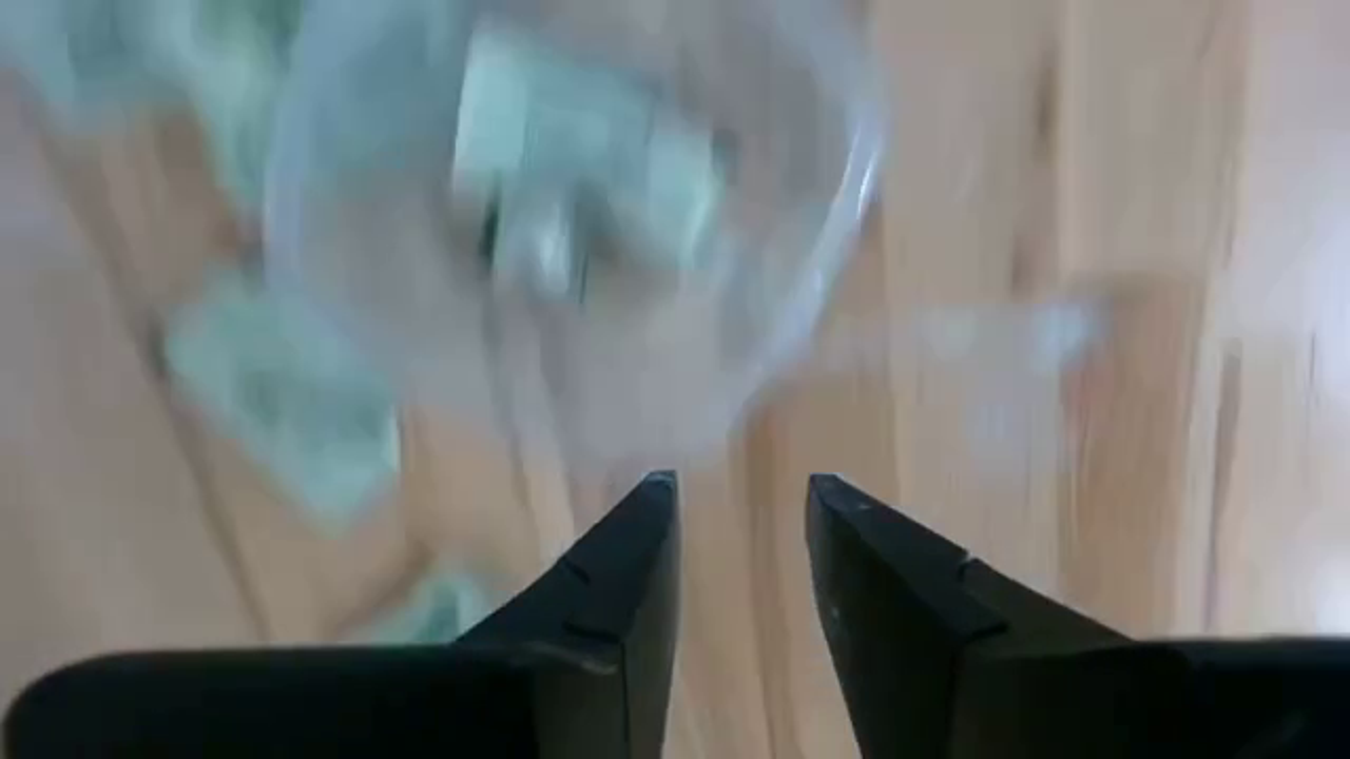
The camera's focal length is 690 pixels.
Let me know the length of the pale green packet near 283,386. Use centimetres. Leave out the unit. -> 6.3
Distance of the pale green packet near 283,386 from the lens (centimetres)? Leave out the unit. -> 16.7
